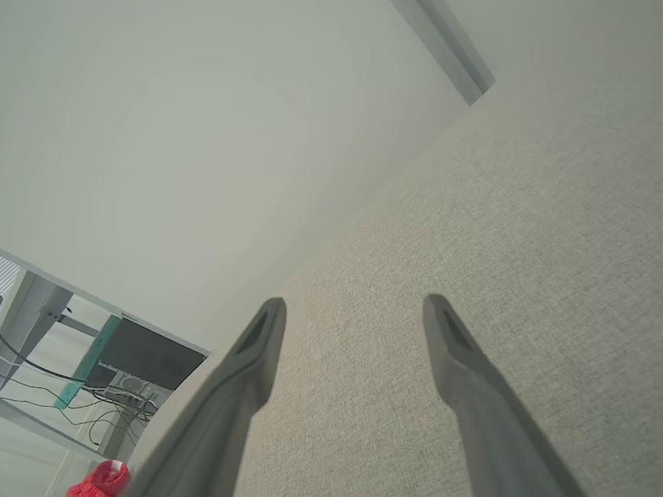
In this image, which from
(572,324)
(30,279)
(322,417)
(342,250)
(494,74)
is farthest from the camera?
(30,279)

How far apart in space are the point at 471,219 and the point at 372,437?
6.91 inches

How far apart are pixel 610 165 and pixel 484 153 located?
0.399 ft

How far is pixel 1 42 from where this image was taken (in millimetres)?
563

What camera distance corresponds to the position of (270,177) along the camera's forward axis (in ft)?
2.410

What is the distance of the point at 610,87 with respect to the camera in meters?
0.238

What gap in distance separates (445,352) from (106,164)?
0.805 metres

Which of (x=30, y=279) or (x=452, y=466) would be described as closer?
(x=452, y=466)

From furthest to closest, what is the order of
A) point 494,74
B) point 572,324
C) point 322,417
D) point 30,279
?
point 30,279
point 494,74
point 322,417
point 572,324

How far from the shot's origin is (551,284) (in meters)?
0.187

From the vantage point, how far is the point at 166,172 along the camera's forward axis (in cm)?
71.8

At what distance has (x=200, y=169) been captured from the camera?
0.718 m

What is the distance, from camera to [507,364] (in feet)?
0.591

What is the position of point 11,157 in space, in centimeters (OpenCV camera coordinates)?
(-62.4, -17.9, 67.3)

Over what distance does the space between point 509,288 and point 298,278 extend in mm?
316

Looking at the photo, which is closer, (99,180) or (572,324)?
(572,324)

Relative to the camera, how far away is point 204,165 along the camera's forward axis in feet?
2.342

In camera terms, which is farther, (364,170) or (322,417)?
(364,170)

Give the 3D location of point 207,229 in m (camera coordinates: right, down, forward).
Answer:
(-0.283, -0.044, 0.797)

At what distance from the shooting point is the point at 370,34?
597 millimetres

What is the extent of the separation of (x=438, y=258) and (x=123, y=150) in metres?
0.681

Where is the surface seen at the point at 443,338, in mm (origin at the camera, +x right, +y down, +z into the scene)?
(28, 23, 84)

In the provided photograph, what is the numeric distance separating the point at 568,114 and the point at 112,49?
0.694m
